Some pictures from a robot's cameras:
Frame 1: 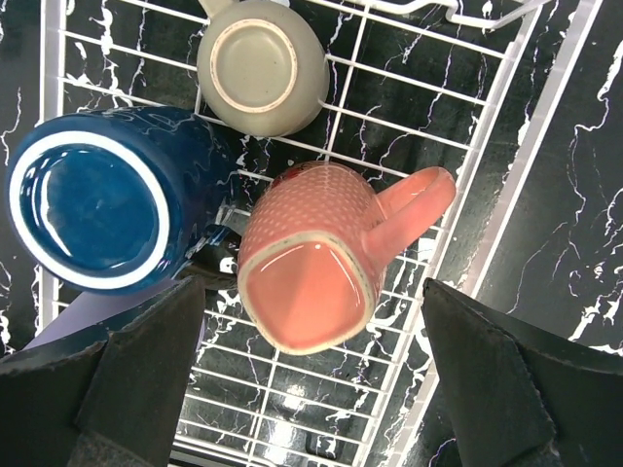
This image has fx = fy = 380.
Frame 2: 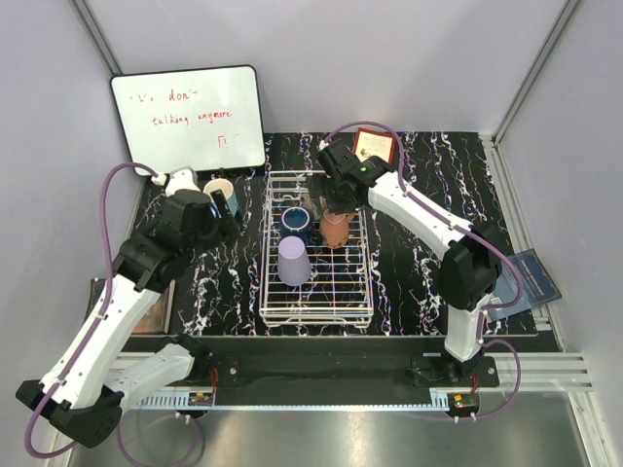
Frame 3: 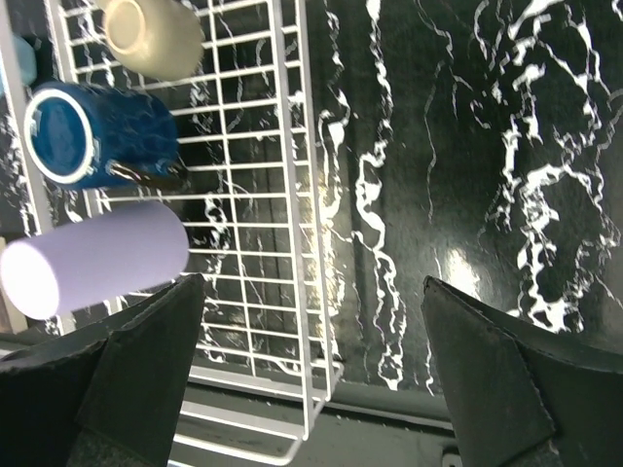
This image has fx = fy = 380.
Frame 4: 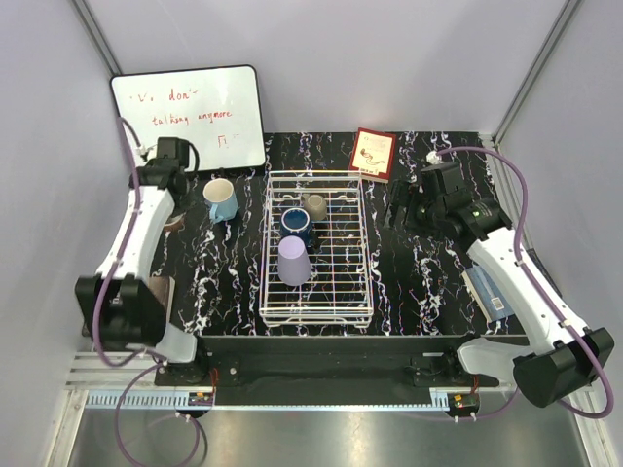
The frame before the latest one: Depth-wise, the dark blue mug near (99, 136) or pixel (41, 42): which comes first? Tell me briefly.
The dark blue mug near (99, 136) is nearer the lens.

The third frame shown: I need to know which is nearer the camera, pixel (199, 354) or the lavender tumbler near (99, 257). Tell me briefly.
The lavender tumbler near (99, 257) is nearer the lens.

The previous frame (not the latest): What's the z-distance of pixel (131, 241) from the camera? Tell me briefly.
It's roughly 0.323 metres from the lens.

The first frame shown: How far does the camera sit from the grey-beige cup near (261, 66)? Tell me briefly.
I'd say 0.170 metres.

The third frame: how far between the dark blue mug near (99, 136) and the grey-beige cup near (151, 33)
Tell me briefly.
Around 0.087 metres.

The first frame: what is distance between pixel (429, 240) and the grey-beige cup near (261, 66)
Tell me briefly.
0.184 metres or so.

